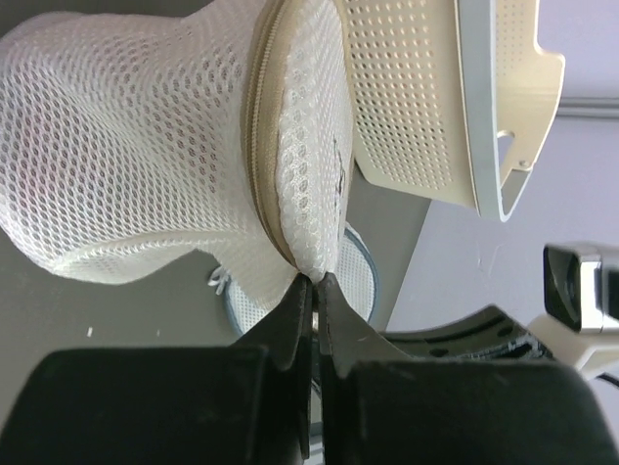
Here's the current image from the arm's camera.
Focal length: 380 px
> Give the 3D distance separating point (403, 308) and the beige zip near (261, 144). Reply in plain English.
Around 71.2 cm.
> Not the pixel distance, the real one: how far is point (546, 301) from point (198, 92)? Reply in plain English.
Roughly 20.9 cm.
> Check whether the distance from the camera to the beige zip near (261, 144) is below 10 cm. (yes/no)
no
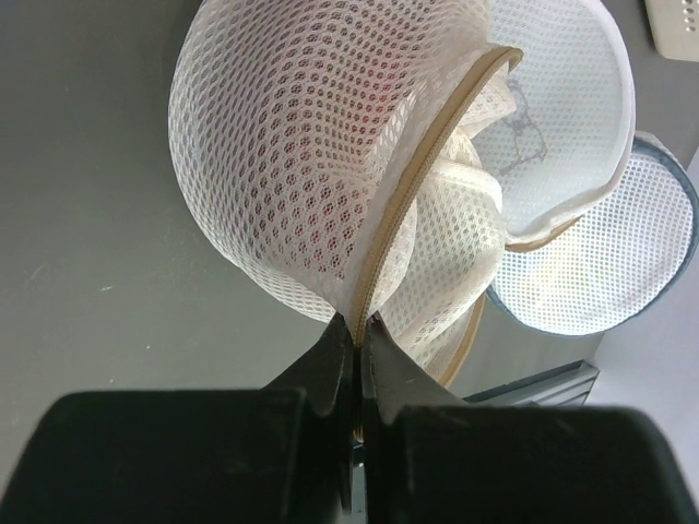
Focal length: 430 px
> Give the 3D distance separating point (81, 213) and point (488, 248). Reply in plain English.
Around 18.0 cm.
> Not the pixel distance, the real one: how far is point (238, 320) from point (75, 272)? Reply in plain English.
Roughly 8.7 cm.
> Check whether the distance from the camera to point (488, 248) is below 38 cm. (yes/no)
yes
